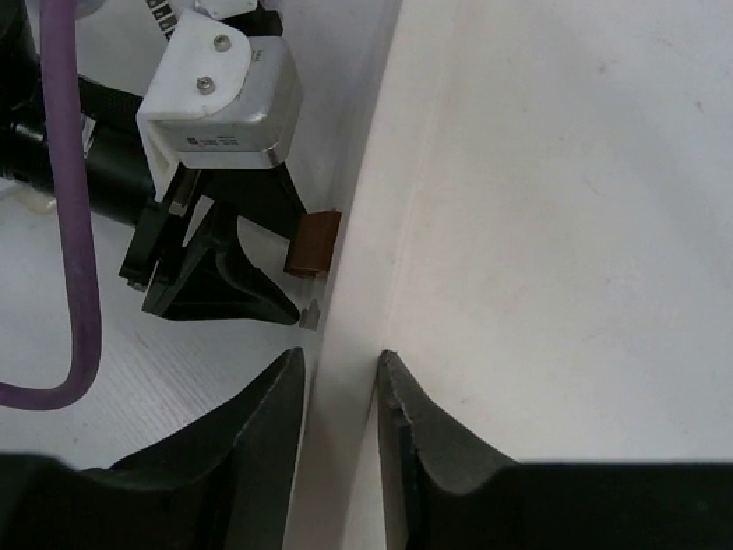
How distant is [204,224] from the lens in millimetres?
224

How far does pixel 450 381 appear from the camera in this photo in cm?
17.8

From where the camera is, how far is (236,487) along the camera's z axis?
0.070m

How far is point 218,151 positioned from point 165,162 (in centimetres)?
2.7

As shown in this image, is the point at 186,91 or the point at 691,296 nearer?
the point at 186,91

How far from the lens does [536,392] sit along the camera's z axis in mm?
186

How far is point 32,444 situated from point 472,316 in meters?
0.326

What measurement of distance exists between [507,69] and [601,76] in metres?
0.039

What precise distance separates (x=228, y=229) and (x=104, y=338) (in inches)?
7.56

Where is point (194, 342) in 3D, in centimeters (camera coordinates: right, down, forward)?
(-11.8, 4.7, 37.1)

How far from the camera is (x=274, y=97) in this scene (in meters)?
0.182

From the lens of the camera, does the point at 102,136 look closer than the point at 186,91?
No

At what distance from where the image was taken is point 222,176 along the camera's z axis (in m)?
0.306

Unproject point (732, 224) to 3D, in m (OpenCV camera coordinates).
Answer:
(0.143, -0.020, 0.213)

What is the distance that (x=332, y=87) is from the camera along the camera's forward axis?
387 mm

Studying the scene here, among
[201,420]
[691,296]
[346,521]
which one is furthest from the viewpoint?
[691,296]

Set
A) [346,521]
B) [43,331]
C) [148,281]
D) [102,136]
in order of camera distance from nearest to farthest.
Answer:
[346,521] < [102,136] < [148,281] < [43,331]

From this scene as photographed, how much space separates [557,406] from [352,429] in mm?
83

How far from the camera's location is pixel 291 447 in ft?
0.406

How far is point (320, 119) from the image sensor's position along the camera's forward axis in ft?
1.264

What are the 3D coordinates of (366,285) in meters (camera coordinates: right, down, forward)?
(0.000, 0.003, 0.150)

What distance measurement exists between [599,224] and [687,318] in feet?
0.163
